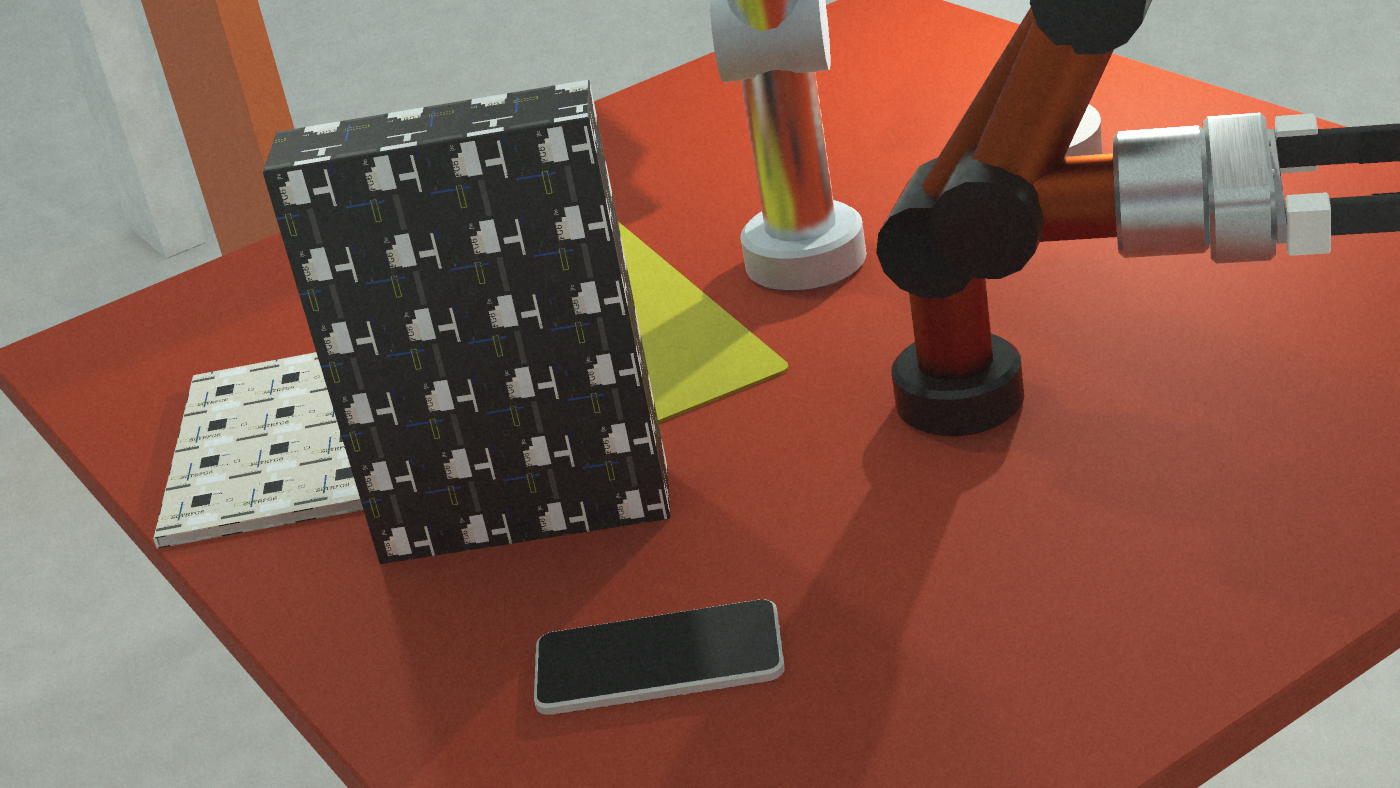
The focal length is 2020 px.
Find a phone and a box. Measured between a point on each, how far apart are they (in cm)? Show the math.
Phone: at (658, 657), depth ≈ 116.0 cm
Box: at (474, 320), depth ≈ 121.1 cm
Offset across the image ≈ 22.5 cm
Depth offset = 121.1 − 116.0 = 5.1 cm
Total distance = √(offset across the image² + depth offset²) = √(22.5² + 5.1²) = 23.1 cm
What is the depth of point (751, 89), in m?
1.461
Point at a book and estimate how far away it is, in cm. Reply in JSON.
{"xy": [256, 454], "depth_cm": 142.5}
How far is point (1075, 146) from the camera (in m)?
1.549
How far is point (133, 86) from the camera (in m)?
3.690
